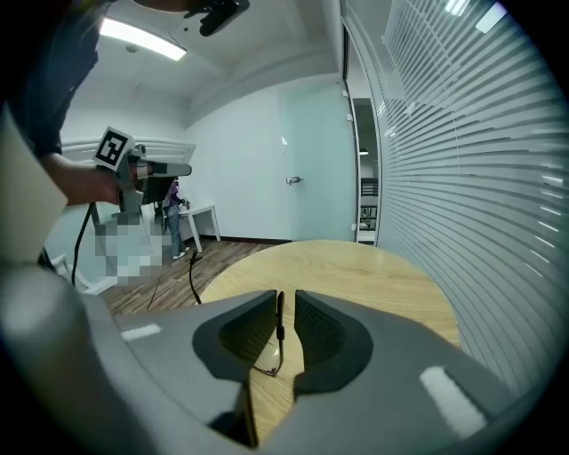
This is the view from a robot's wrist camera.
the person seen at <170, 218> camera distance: 188.6 cm
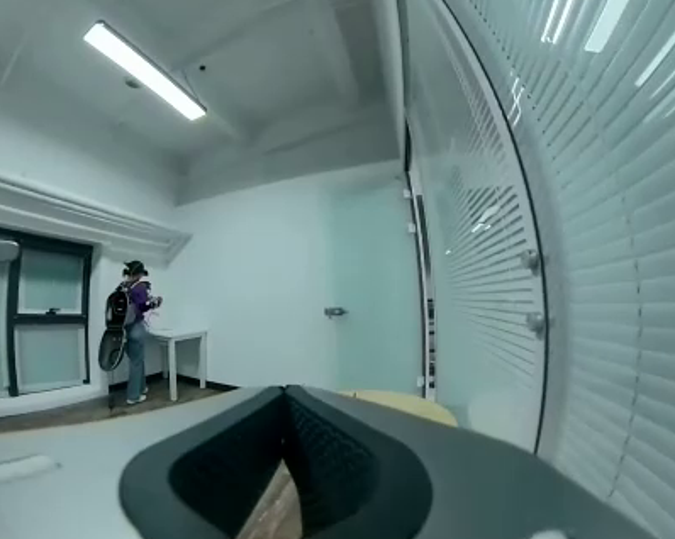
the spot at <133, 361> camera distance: 210.0 cm
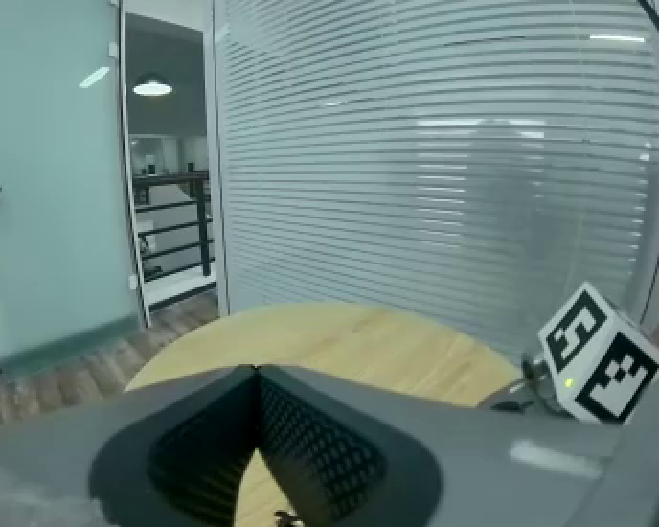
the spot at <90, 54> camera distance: 88.5 cm
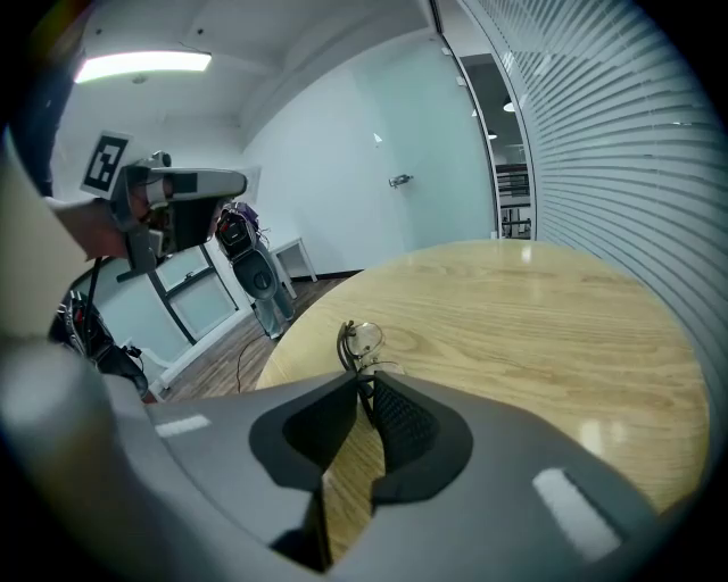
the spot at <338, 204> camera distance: 184.6 cm
